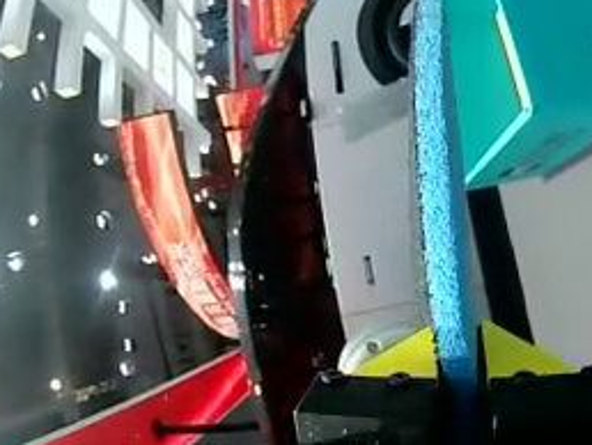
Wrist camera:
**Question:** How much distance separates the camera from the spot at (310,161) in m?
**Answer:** roughly 2.78m

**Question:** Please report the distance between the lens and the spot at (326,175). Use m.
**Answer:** roughly 2.71m

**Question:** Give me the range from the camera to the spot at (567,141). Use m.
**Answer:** roughly 0.45m

